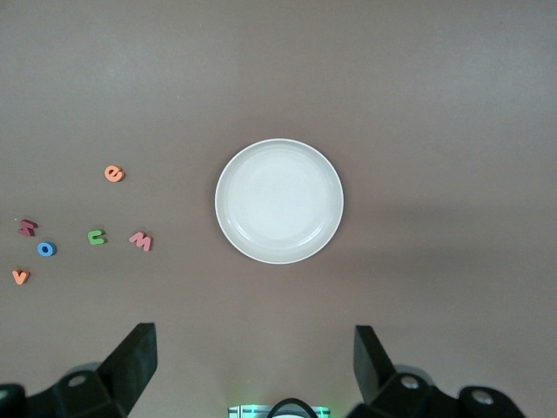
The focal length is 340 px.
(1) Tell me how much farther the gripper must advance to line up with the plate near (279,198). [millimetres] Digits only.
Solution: 384
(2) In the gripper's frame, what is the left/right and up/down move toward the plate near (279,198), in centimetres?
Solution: right by 1.3; up by 3.5
